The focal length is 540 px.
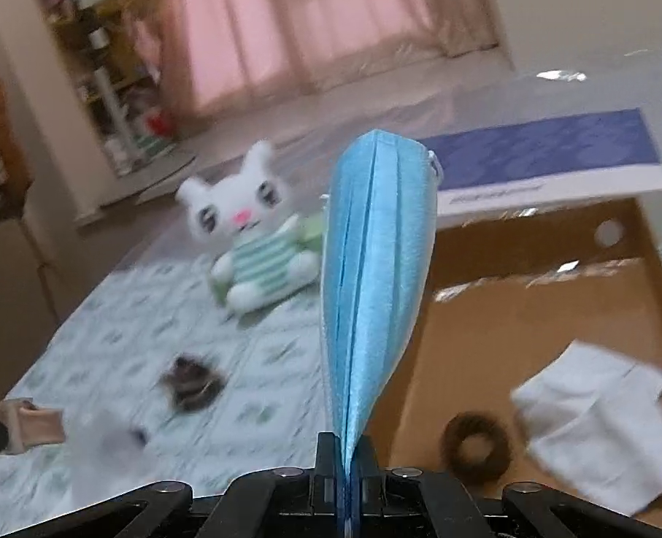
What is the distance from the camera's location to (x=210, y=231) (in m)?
0.611

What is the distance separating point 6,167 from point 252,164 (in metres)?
0.888

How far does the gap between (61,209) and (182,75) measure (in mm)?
835

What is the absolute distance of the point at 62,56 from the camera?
1.749 metres

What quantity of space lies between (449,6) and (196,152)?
105.1 cm

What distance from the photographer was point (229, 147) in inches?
68.47

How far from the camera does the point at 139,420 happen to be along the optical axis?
51.7 cm

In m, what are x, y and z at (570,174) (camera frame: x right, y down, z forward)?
(0.243, -0.101, 0.517)

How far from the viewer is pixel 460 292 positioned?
51.5 cm

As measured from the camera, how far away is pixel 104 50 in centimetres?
161.4

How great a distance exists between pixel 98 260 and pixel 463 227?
5.388ft

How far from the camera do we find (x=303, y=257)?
618mm

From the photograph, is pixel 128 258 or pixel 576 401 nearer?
pixel 576 401

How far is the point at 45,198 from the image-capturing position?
167.4 cm

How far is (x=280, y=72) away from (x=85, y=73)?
2.566 feet

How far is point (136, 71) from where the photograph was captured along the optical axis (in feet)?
7.010

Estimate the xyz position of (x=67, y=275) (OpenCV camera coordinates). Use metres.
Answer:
(-0.902, 0.009, 1.724)

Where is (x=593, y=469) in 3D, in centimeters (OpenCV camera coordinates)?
(15.3, 11.4, 27.6)

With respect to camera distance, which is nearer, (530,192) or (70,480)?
(70,480)

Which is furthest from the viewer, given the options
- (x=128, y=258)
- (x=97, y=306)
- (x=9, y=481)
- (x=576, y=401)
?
(x=128, y=258)

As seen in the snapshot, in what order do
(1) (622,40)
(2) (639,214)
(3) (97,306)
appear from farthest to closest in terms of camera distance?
(1) (622,40) > (3) (97,306) > (2) (639,214)

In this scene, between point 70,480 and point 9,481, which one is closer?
point 70,480

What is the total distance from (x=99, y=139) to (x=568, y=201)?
6.101ft
